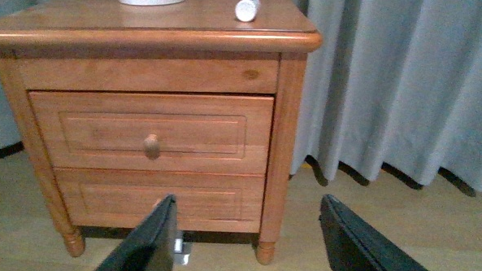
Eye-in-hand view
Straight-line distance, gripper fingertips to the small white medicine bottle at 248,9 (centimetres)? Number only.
40.8
